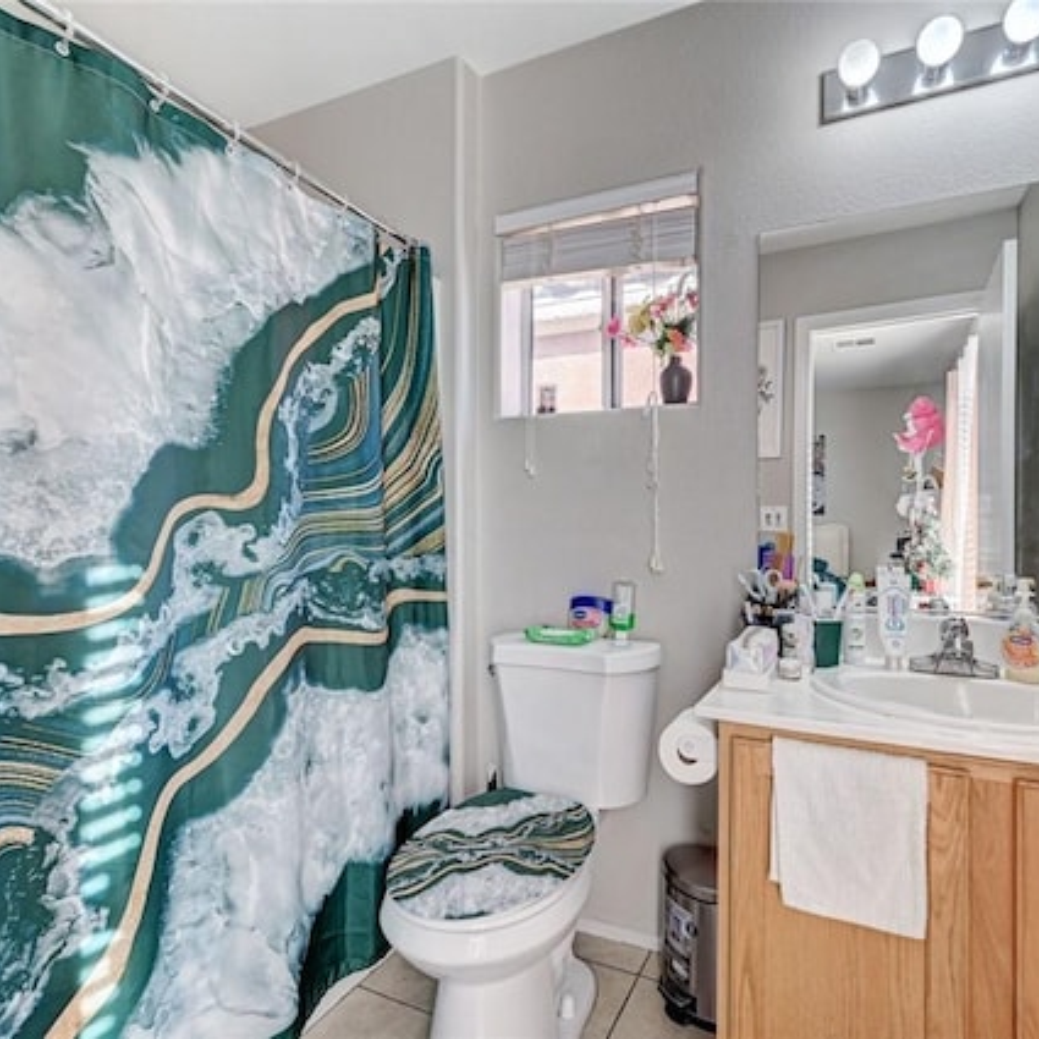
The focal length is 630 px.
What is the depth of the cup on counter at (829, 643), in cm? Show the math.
Endpoints: (828, 618), (826, 668)
Real span ≈ 11.2 cm
Span in the image = √((828 - 826)² + (668 - 618)²) = 50 px
Distance = focal length · real span / span in the image = 630 · 11.2 / 50 = 141.1 cm
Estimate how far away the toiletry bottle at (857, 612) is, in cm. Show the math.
Endpoints: (857, 572), (854, 664)
Real span ≈ 21.1 cm
Span in the image = √((857 - 854)² + (664 - 572)²) = 92 px
Distance = focal length · real span / span in the image = 630 · 21.1 / 92 = 144.5 cm
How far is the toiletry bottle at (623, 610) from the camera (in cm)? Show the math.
Endpoints: (622, 580), (621, 641)
Real span ≈ 16.1 cm
Span in the image = √((622 - 621)² + (641 - 580)²) = 61 px
Distance = focal length · real span / span in the image = 630 · 16.1 / 61 = 166.3 cm
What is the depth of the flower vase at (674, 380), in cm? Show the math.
Endpoints: (676, 355), (676, 404)
Real span ≈ 12.9 cm
Span in the image = 404 - 355 = 49 px
Distance = focal length · real span / span in the image = 630 · 12.9 / 49 = 165.9 cm
